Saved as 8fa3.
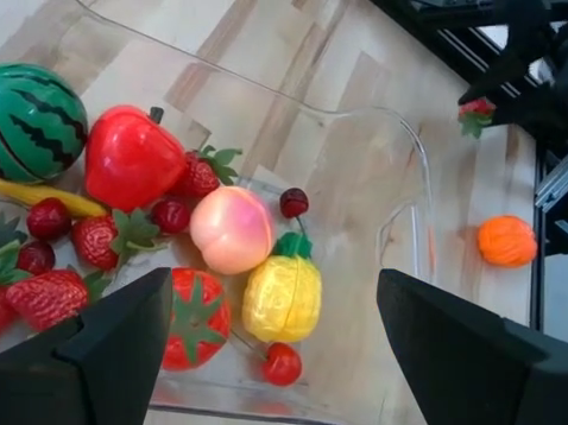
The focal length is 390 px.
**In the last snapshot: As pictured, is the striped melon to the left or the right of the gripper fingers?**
left

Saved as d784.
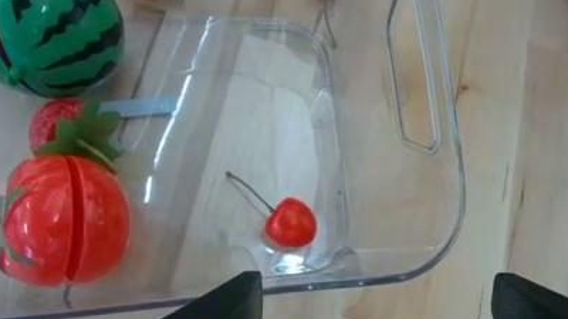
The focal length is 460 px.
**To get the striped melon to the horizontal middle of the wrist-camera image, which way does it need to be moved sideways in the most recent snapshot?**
right

